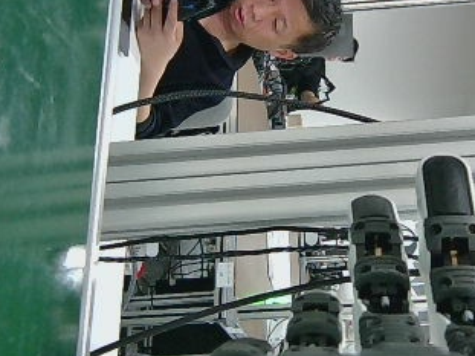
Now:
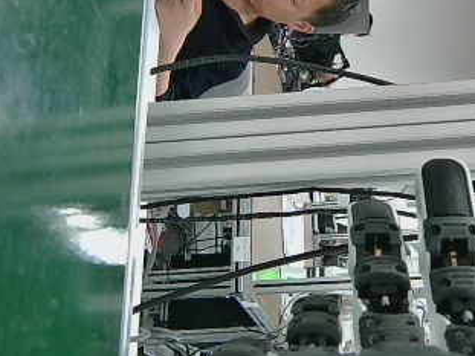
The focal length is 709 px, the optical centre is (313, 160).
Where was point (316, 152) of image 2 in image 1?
[283, 190]
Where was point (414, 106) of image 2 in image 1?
[381, 144]
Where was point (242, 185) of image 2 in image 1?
[208, 224]
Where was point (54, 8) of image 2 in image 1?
out of view
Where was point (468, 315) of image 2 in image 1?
on the gripper
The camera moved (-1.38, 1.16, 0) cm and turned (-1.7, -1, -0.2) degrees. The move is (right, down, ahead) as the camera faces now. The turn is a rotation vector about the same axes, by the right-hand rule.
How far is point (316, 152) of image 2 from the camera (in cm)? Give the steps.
Match in image 1: (283, 190)
Lens distortion: small
Corrected for the turn = (283, 190) rotated by (1.7, 1, 0.2) degrees = (295, 169)
Parallax in x = 295 - 316 = -21 px
Pixels from centre = 295 - 313 = -18 px
Depth = (focal length * move right - pixels from centre * move ahead) / parallax = (709 * (-1.38) - (-18) * 0) / (-21) = (-978.42 - 0) / (-21) = -978.42 / (-21) = 46.6 cm
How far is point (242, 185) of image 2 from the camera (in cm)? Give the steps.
Match in image 1: (208, 224)
Lens distortion: small
Corrected for the turn = (208, 224) rotated by (1.7, 1, 0.2) degrees = (221, 202)
Parallax in x = 221 - 242 = -21 px
Pixels from centre = 221 - 313 = -92 px
Depth = (focal length * move right - pixels from centre * move ahead) / parallax = (709 * (-1.38) - (-92) * 0) / (-21) = (-978.42 - 0) / (-21) = -978.42 / (-21) = 46.6 cm
